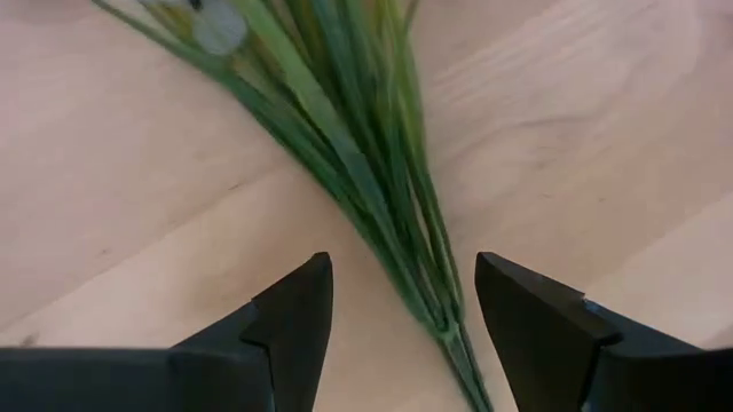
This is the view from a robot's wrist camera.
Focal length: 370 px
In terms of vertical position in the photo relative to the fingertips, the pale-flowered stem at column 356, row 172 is further up.
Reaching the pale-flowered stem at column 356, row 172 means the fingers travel 1.4 centimeters to the left, 2.8 centimeters up and 1.1 centimeters forward.
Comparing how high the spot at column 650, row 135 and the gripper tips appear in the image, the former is higher.
